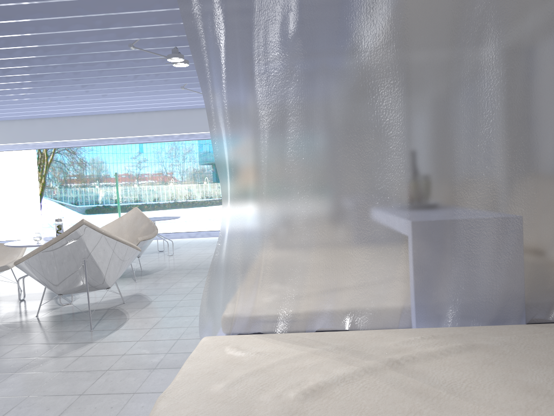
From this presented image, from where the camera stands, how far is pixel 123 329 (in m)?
3.25

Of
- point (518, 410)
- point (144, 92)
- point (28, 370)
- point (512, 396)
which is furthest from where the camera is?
point (144, 92)

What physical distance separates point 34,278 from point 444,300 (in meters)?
2.84

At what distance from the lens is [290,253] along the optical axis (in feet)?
5.91

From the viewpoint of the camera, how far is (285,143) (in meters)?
1.79

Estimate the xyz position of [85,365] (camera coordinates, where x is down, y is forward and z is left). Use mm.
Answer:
(849, 2584, 1030)

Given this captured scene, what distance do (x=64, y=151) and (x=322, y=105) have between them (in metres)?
10.6

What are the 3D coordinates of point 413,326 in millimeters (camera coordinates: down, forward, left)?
(446, 1801, -513)

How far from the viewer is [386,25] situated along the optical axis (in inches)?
67.3

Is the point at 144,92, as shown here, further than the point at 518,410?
Yes

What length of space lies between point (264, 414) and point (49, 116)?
9.43 m

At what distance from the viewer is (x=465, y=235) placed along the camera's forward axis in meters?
1.80

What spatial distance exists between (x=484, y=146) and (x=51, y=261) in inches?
112

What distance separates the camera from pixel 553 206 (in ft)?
5.75

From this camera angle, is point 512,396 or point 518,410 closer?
point 518,410

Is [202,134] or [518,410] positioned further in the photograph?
[202,134]

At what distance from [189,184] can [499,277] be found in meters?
9.59

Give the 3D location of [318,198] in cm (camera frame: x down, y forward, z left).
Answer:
(-3, 176, -15)

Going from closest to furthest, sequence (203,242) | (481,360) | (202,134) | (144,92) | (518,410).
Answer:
(518,410)
(481,360)
(144,92)
(203,242)
(202,134)

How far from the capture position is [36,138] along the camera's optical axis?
9.22 m

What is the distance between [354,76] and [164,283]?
3573mm

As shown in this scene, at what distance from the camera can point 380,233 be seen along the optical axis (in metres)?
1.78

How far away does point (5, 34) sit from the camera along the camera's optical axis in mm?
4505
